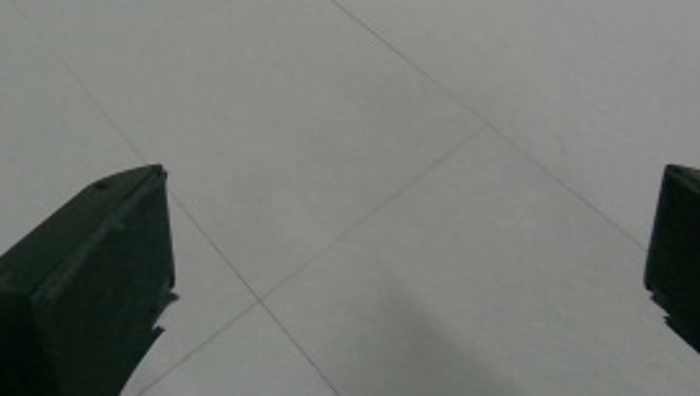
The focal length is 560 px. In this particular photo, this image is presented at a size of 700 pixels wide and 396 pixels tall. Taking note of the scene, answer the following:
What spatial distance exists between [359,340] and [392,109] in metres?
0.080

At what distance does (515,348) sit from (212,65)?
13.4 centimetres

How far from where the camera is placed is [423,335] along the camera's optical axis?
0.151 metres

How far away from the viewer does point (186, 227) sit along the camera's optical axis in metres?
0.163

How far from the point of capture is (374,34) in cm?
20.7

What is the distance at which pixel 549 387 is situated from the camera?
0.478 feet

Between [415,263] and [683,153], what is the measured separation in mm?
103

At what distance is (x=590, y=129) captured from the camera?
0.623 ft

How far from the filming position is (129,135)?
0.178 m

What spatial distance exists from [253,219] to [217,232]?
0.036 ft

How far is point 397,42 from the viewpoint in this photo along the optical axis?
8.09 inches

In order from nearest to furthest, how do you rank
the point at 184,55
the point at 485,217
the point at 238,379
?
the point at 238,379 → the point at 485,217 → the point at 184,55

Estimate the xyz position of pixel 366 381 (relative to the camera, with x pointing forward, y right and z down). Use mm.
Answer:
(144, 4, 46)

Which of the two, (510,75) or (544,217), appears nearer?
(544,217)

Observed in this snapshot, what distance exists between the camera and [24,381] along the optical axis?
0.064m

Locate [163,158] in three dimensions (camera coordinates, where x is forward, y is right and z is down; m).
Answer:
(0.174, -0.058, -0.013)

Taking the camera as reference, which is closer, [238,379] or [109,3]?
[238,379]

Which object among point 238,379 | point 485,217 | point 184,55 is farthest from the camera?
point 184,55

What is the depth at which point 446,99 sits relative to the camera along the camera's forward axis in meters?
0.193

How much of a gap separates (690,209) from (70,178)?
0.160 m

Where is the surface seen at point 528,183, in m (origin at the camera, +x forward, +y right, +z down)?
(0.177, 0.057, -0.005)

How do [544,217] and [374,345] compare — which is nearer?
[374,345]

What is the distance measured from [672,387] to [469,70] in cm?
11.7
